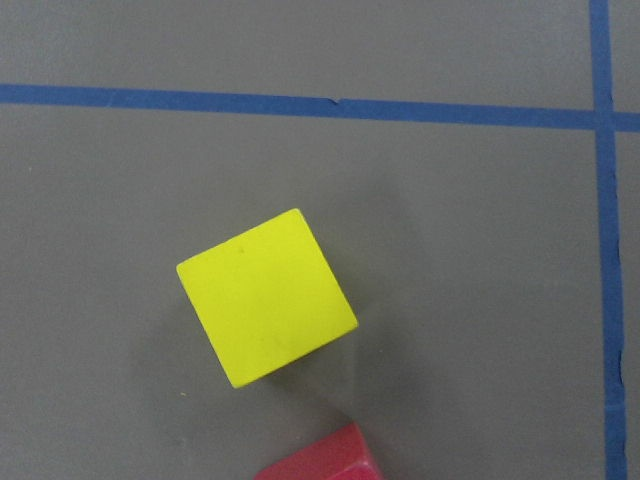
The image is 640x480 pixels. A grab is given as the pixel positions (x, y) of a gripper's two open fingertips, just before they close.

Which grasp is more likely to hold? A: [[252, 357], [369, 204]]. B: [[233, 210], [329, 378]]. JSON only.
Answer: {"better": "B", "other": "finger_hits_object"}

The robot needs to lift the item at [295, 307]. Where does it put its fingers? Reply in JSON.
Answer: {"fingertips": [[195, 336], [350, 258]]}

